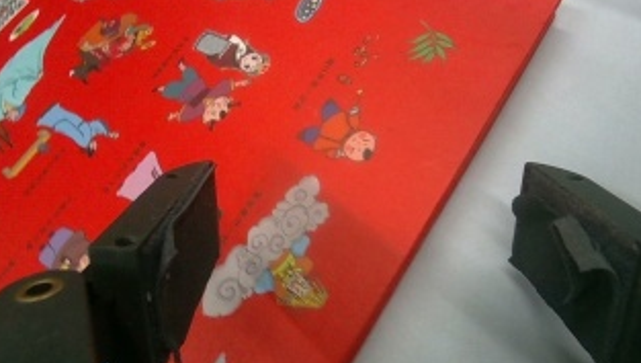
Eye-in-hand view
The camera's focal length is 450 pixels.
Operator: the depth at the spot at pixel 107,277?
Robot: approx. 2.6 inches
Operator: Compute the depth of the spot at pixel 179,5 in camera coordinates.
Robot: approx. 6.5 inches
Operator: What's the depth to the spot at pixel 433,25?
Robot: approx. 5.1 inches
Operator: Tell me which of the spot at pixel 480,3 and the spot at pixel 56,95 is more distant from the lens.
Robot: the spot at pixel 56,95
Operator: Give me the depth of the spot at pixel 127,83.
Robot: approx. 6.2 inches
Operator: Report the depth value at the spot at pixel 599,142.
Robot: approx. 4.4 inches
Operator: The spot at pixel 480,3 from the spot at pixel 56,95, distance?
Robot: approx. 6.0 inches
